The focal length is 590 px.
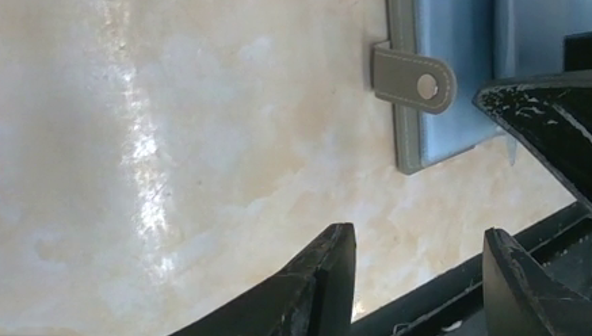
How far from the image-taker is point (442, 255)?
30.7 centimetres

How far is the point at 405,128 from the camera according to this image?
10.37 inches

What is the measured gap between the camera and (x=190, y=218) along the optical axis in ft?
0.69

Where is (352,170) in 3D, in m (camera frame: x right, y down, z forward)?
(0.025, 0.001, 0.254)

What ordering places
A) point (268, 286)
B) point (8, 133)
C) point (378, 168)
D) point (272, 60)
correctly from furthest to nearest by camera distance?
point (378, 168) → point (272, 60) → point (8, 133) → point (268, 286)

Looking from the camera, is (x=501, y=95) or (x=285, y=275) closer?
(x=285, y=275)

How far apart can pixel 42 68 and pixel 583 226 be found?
38.5 cm

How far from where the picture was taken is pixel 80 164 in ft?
0.61

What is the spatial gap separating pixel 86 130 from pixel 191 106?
0.03 meters

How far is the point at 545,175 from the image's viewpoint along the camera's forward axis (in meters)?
0.36

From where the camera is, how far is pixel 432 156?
270 millimetres

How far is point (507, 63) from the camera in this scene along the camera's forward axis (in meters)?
0.27

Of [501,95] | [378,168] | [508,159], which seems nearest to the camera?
[501,95]

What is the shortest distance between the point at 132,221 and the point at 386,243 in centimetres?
12.3

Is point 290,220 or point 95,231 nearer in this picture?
point 95,231

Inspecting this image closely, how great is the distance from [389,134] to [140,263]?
12.0 cm

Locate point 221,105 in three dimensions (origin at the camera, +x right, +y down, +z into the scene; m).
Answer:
(-0.024, -0.022, 0.210)

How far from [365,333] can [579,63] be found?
168 millimetres

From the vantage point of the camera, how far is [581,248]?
41.6 centimetres

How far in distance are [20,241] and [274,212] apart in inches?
3.36

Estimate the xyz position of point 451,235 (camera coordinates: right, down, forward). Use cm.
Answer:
(8.5, 3.7, 30.9)

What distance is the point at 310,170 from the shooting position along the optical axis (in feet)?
0.79

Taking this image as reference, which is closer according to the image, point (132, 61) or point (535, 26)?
point (132, 61)
